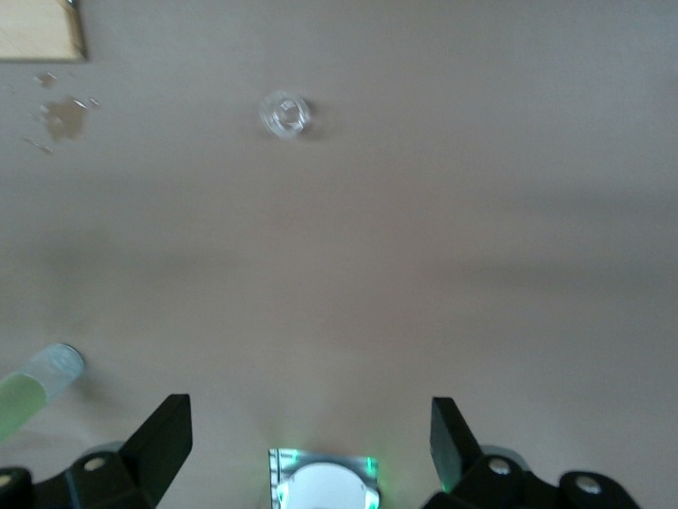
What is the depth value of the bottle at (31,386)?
24.2 in
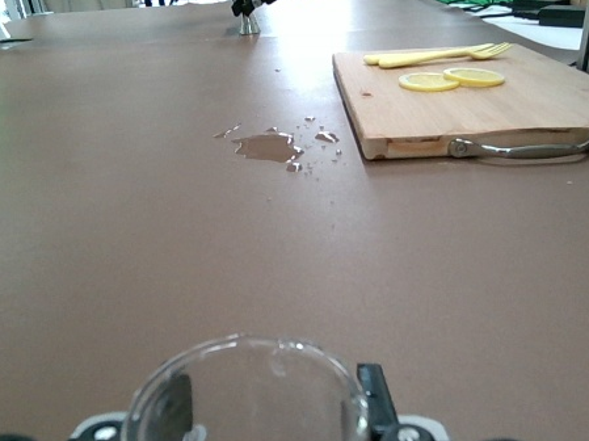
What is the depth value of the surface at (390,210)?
11.8 in
